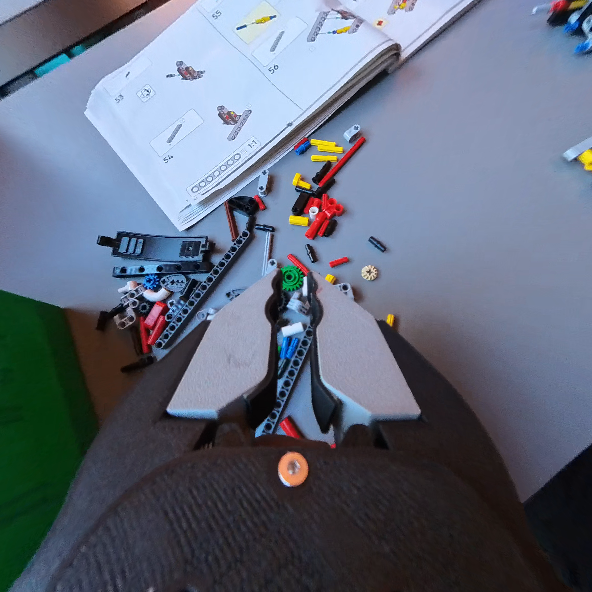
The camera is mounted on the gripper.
What's the distance from my viewpoint to the green gear at [289, 282]? Answer in millimetres.
202 millimetres

What's the distance from my viewpoint to the tan gear at [369, 273]? Answer in millimetres.
203 millimetres

What's the distance from my viewpoint to the long grey holed beam at [205, 288]? Answer in millimetres.
209 millimetres

What's the distance from my viewpoint to the grey table at [464, 224]? Answer in millimetres.
208 millimetres

